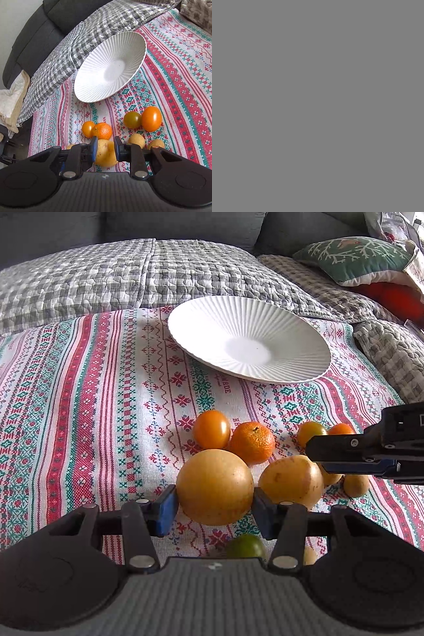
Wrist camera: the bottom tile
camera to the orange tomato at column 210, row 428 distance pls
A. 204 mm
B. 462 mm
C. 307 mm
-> A.
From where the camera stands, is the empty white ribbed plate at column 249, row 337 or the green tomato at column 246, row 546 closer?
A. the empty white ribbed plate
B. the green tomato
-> B.
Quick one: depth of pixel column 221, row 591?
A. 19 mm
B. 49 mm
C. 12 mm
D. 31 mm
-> B.
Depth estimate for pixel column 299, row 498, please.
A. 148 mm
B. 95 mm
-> A.
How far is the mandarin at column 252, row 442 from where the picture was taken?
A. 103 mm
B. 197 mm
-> B.
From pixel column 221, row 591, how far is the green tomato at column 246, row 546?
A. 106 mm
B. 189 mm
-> A.
